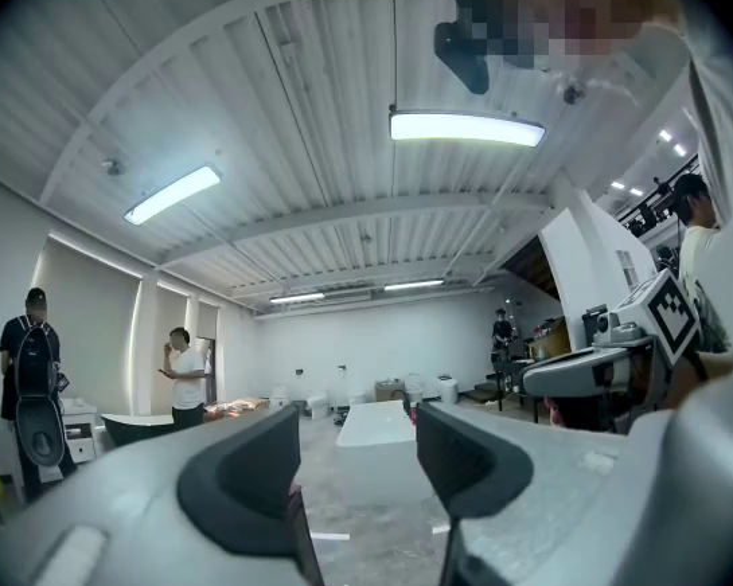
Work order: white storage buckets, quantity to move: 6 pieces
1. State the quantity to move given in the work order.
6 pieces
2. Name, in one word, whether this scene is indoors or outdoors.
Indoors
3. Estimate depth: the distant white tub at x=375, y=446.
4.3 ft
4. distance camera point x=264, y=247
8.9 ft
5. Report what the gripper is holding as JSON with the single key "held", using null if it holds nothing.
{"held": null}
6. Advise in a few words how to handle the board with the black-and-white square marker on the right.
Hold its edges, keep the marker uncovered
